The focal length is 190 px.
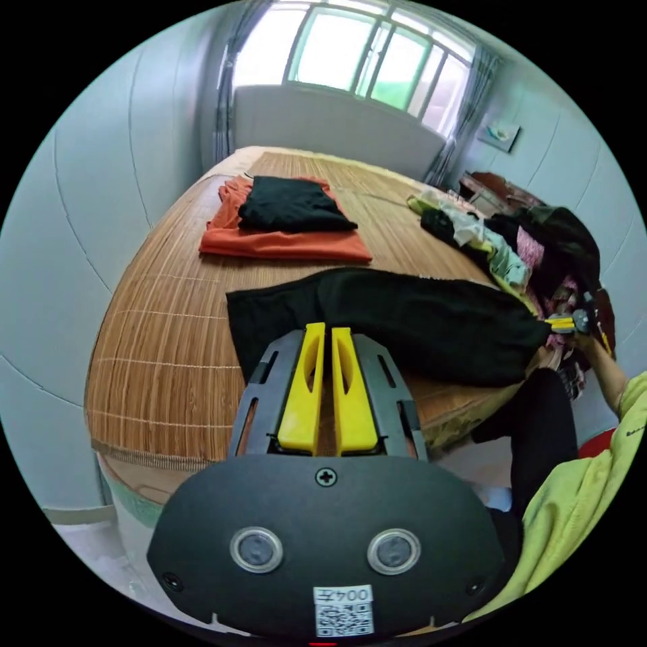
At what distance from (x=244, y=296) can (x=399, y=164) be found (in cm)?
262.6

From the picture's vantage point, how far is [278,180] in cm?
42.7

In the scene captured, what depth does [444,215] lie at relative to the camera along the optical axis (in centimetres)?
59.9

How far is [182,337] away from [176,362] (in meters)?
0.04

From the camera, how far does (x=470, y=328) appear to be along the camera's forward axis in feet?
1.12

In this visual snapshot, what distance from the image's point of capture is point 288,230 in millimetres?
344

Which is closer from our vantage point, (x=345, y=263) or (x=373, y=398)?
(x=373, y=398)

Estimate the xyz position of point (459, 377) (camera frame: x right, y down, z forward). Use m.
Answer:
(0.224, 0.081, 0.266)

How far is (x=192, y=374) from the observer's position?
18.4 cm

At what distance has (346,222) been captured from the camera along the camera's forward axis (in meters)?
0.39

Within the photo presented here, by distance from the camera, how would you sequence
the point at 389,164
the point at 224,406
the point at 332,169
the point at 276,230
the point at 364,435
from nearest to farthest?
the point at 364,435 < the point at 224,406 < the point at 276,230 < the point at 332,169 < the point at 389,164

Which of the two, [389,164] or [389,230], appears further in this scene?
[389,164]

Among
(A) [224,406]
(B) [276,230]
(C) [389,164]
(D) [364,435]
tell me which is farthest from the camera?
(C) [389,164]

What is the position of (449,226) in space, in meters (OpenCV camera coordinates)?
(0.483, -0.400, 0.587)

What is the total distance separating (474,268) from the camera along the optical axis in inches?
21.53

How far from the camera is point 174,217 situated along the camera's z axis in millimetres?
302

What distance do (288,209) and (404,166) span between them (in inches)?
96.01

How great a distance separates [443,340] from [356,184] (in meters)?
0.79

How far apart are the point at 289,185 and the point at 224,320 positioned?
43.1 centimetres

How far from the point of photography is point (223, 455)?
15.2 cm

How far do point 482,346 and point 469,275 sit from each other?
306 mm

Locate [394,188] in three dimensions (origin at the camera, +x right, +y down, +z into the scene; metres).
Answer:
(0.389, -0.796, 0.860)

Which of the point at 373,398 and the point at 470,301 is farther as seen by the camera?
the point at 470,301
